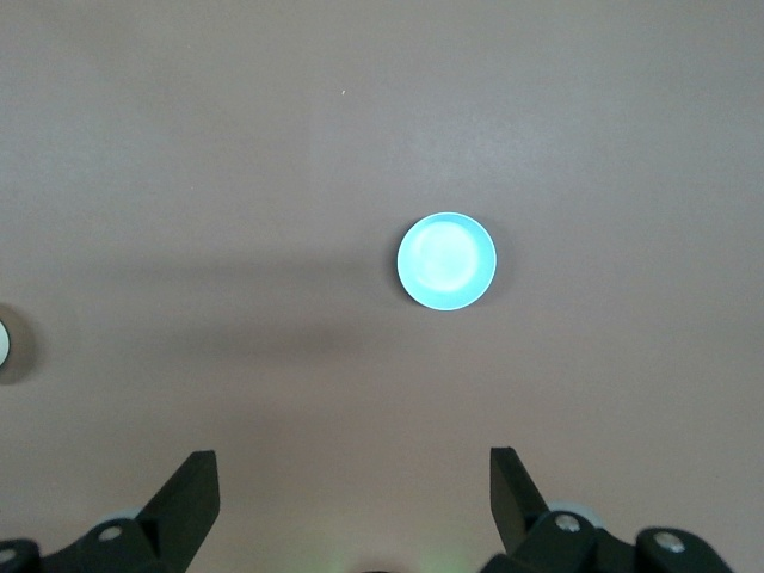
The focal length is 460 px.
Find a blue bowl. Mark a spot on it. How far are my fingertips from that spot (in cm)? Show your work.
Where the fingertips would meet: pixel (354, 456), depth ≈ 16.4 cm
Blue bowl: pixel (447, 253), depth ≈ 59.7 cm
Ahead = object depth - fingertip depth = 59.7 - 16.4 = 43.3 cm
Right of the fingertips ≈ 9.1 cm
Down from the fingertips ≈ -10.4 cm
Straight-line distance = √(ahead² + right² + down²) = √(43.3² + 9.1² + (-10.4)²) = 45.5 cm
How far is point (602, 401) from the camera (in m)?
0.64
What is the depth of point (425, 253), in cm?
59.7
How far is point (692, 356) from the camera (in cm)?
62.2
